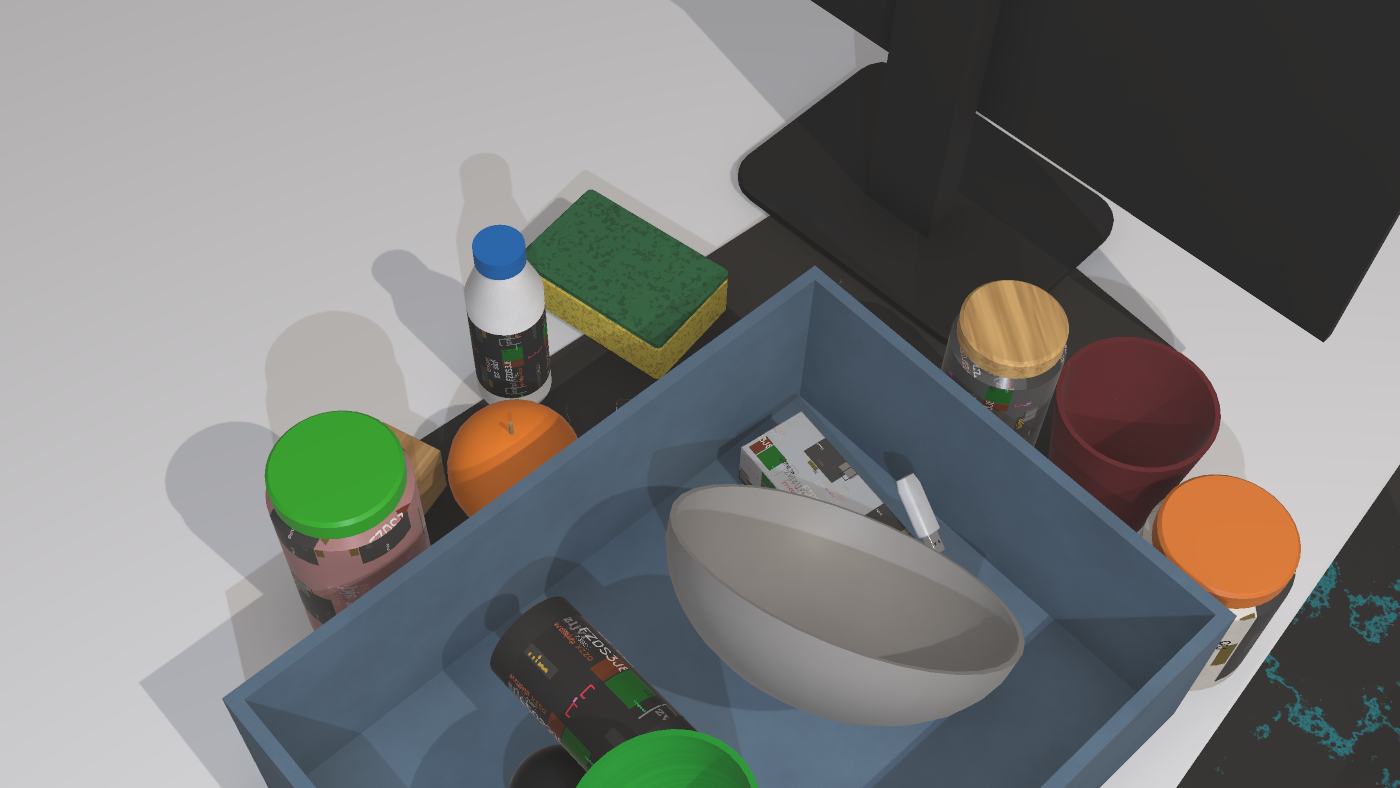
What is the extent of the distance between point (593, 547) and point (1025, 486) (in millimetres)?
252

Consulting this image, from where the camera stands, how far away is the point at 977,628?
0.876 m

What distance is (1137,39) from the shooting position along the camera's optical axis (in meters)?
0.899

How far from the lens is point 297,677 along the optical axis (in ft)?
2.664

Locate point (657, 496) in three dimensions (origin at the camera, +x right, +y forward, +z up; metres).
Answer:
(-0.025, 0.982, -0.061)

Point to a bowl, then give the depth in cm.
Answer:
[837,601], 91.4 cm

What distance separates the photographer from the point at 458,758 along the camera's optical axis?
0.897 meters

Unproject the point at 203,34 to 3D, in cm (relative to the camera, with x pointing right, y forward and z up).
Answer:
(-36.5, 121.4, 26.4)

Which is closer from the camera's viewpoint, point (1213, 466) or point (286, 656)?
point (286, 656)

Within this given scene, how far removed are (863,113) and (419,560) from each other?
508mm

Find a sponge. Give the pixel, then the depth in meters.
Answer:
(627,283), 1.038 meters

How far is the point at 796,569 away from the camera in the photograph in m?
0.918

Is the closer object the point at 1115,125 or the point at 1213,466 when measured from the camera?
the point at 1115,125

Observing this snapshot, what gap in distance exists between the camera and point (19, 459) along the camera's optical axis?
1004 millimetres

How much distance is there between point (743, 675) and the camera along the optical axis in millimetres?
794

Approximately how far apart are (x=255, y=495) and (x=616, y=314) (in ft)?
0.801

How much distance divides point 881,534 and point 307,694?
1.054ft

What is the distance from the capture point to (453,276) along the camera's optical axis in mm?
1092
